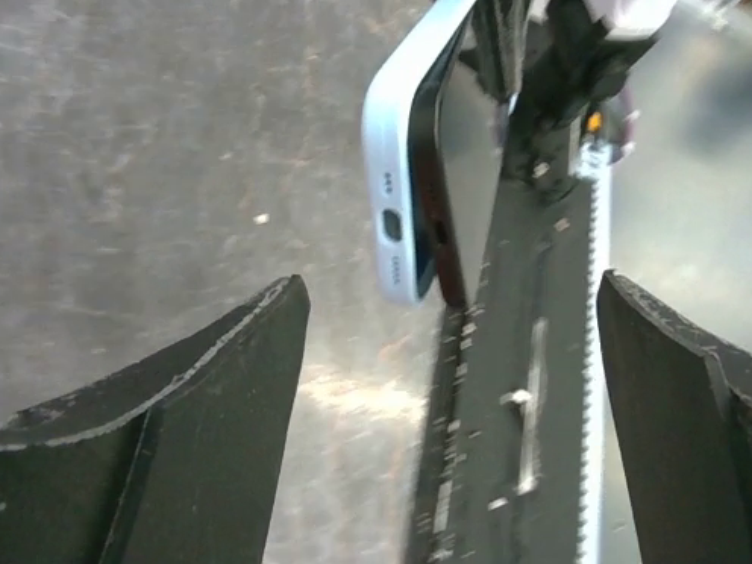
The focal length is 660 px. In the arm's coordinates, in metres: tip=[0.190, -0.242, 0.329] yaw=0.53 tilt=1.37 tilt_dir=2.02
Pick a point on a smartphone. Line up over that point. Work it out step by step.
Smartphone: pixel (419, 65)
Going straight down, the gripper lands at: (266, 451)
Gap right in the picture ≈ -0.011 m, ignoring height (the point only appears right of the landing spot because of the viewpoint)
Gap up in the picture ≈ 0.056 m
Picture right, in the arm's axes = (cos(yaw), sin(yaw)) = (cos(0.53), sin(0.53)) = (0.863, 0.506)
Picture up, in the arm's axes = (-sin(yaw), cos(yaw)) = (-0.506, 0.863)
Move = gap right × picture right + gap up × picture up = -0.011 × (0.863, 0.506) + 0.056 × (-0.506, 0.863) = (-0.038, 0.043) m
Target = tip + move = (0.190, -0.242) + (-0.038, 0.043) = (0.152, -0.199) m
Distance to move = √((-0.038)² + 0.043²) = 0.057 m
Lined up before moving (within 0.02 m)? 0.057 ≥ 0.02, so no
